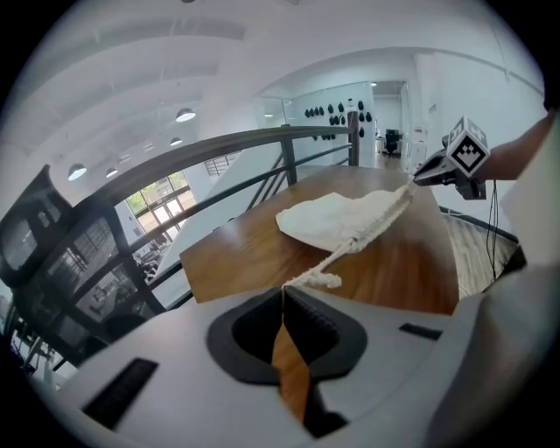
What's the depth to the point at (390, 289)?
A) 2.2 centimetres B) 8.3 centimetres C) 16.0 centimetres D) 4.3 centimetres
C
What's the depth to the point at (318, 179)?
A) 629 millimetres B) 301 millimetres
A
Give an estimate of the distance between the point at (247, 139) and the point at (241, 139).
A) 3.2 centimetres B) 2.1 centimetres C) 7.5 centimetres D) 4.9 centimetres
A
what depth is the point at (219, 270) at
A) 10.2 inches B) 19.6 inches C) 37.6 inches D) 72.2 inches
A
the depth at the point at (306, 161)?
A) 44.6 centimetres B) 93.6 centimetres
B
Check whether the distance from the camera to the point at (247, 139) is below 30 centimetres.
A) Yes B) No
B
